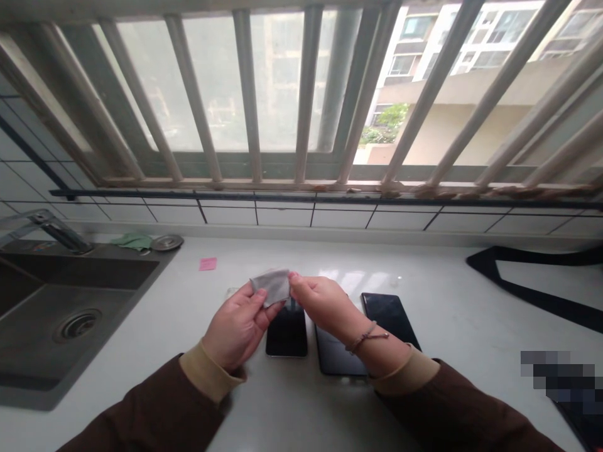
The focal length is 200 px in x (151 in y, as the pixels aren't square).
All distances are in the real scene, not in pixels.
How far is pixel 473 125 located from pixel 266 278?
0.504 metres

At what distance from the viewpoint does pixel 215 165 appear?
449 millimetres

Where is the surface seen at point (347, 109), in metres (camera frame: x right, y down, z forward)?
(0.097, -0.345, 0.468)

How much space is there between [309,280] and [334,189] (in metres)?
0.285

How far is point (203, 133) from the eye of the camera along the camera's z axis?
38.7 cm

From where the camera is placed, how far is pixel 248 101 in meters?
0.351

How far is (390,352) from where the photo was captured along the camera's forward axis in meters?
0.253

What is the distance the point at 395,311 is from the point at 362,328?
0.182 meters

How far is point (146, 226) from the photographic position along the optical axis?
54.7cm

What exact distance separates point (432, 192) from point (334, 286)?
0.379 meters

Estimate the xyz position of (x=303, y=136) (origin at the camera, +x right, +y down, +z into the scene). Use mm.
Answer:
(0, -234, 400)

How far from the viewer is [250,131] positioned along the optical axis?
1.244 feet

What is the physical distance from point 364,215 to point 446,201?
0.177 m

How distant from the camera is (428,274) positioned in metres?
0.514

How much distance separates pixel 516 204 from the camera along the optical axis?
534mm

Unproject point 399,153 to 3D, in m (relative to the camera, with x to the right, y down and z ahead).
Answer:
(0.196, -0.199, 0.449)

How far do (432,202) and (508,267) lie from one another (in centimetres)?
26.1

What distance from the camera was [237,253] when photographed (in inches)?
23.61
